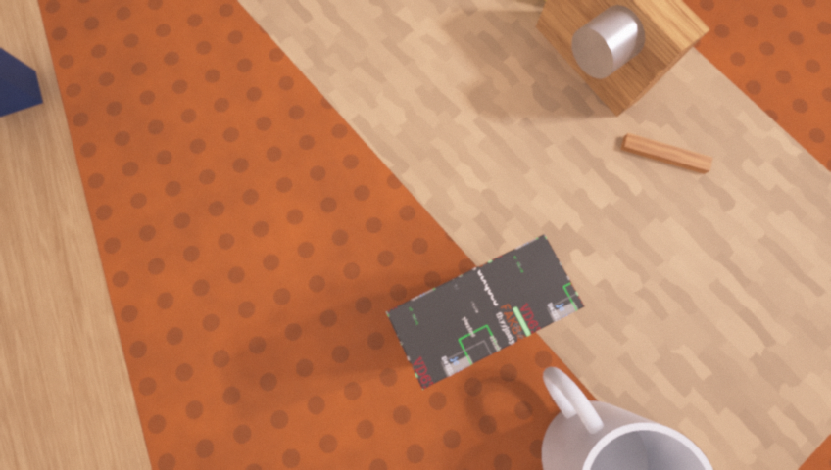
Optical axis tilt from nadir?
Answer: 11 deg
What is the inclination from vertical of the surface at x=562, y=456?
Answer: 0 deg
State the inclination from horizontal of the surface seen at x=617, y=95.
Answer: 90 deg
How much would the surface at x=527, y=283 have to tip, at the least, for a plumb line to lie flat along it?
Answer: 90 deg
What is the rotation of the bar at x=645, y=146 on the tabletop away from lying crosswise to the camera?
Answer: 18 deg
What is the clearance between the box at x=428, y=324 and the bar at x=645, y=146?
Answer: 14.3 cm
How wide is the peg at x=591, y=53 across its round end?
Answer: 3.8 cm
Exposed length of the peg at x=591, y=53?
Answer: 2.9 cm
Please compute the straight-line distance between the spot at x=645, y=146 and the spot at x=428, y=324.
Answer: 26.1 cm
